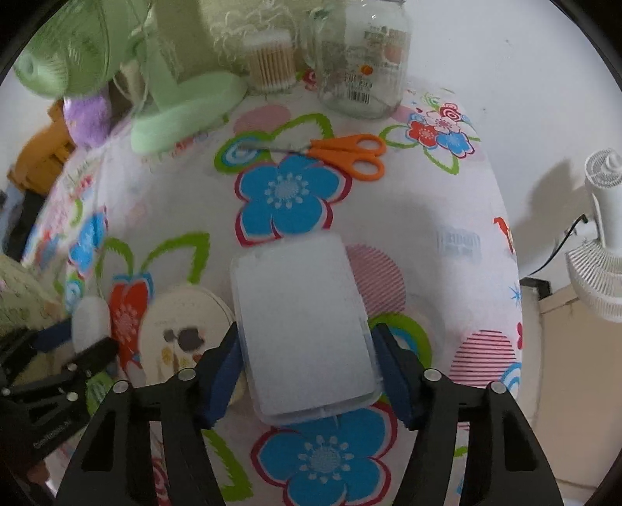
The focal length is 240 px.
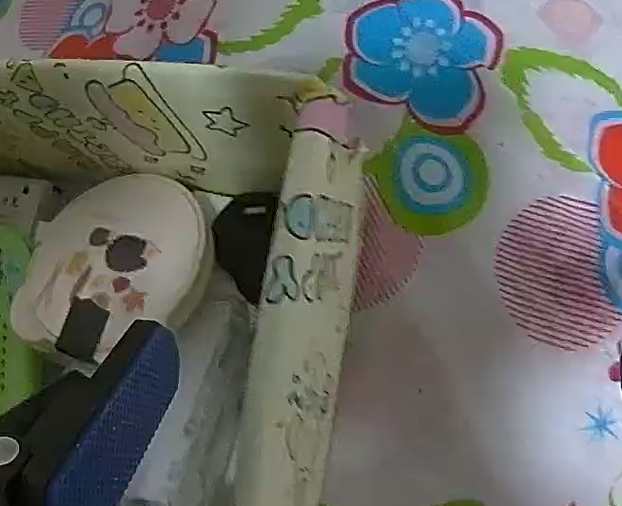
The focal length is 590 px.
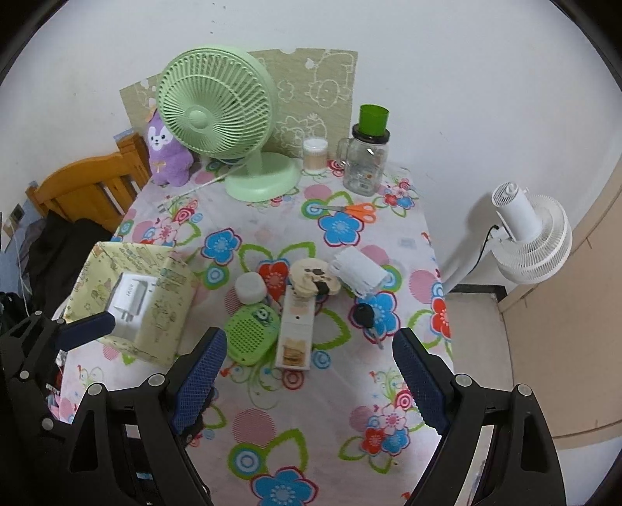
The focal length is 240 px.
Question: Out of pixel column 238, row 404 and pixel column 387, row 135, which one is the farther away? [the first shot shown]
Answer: Pixel column 387, row 135

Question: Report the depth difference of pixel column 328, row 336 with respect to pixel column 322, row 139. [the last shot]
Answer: Roughly -153 mm

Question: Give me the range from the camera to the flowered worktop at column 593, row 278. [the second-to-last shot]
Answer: Roughly 216 mm

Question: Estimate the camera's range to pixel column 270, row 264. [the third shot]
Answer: Roughly 389 mm

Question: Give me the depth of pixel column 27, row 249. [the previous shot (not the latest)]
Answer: Roughly 215 mm

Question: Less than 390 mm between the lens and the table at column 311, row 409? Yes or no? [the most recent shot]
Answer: Yes

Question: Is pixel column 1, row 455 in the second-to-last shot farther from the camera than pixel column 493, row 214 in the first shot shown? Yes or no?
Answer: No

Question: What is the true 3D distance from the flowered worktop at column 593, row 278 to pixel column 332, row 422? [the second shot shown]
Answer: Roughly 117 mm

